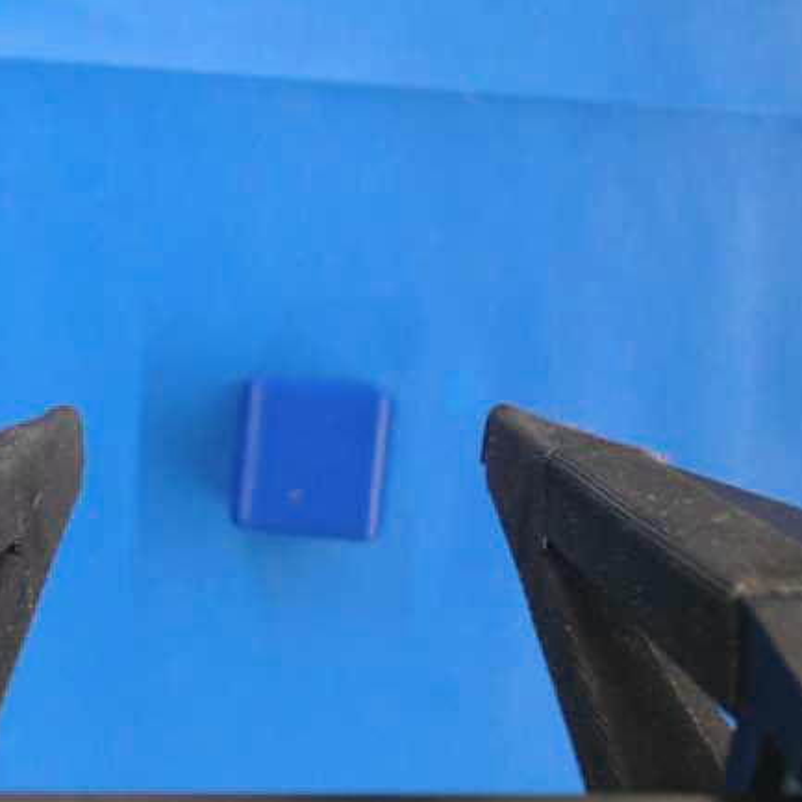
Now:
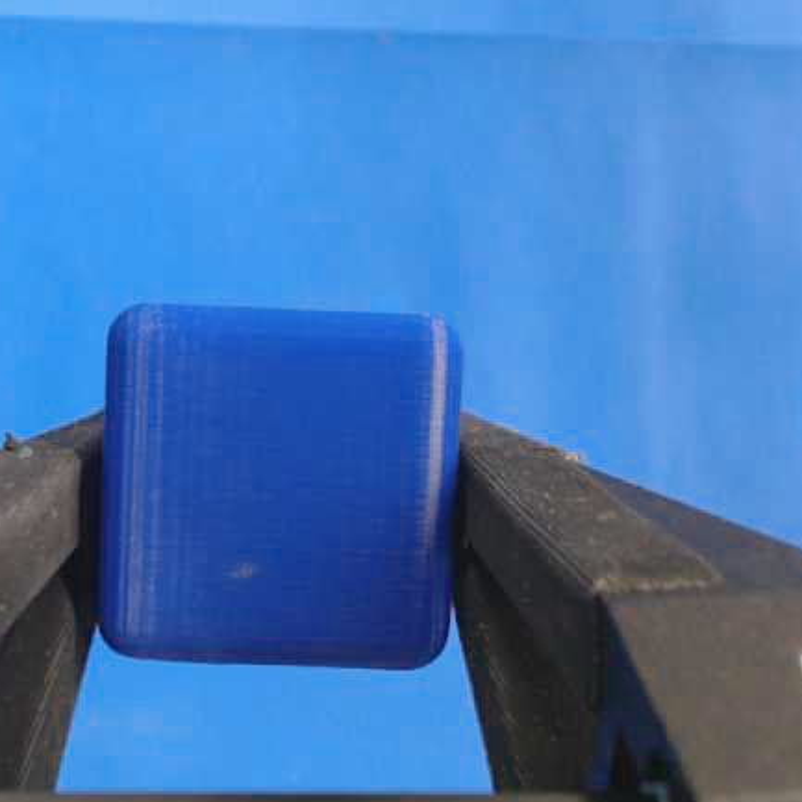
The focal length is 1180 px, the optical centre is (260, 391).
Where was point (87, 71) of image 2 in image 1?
[149, 124]
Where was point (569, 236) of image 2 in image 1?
[659, 318]
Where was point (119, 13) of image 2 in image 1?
[185, 62]
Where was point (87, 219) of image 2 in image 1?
[145, 284]
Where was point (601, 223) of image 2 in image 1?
[693, 305]
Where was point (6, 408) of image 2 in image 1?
hidden
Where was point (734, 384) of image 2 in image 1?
out of view
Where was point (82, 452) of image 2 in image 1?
on the gripper
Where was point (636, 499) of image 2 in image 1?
on the gripper
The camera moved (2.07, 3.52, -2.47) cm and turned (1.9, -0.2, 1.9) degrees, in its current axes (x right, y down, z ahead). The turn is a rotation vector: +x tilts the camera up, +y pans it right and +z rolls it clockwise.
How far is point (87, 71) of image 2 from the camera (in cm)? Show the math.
Same point in image 1: (149, 124)
Lens distortion: small
Corrected for the turn = (149, 124) rotated by (-1.9, 0.2, -1.9) degrees = (146, 169)
Disparity in y = 169 - 71 = 98 px
Pixels from centre = 169 - 391 = -222 px
Depth = (focal length · move down - pixels from centre · move ahead) / disparity = (1180 · 3.52 - (-222) · (-2.47)) / 98 = (4153.6 - 548.34) / 98 = 3605.26 / 98 = 36.8 cm
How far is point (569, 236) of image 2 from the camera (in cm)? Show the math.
Same point in image 1: (659, 318)
Lens distortion: small
Corrected for the turn = (659, 318) rotated by (-1.9, 0.2, -1.9) degrees = (661, 344)
Disparity in y = 344 - 236 = 108 px
Pixels from centre = 344 - 391 = -47 px
Depth = (focal length · move down - pixels from centre · move ahead) / disparity = (1180 · 3.52 - (-47) · (-2.47)) / 108 = (4153.6 - 116.09) / 108 = 4037.51 / 108 = 37.4 cm
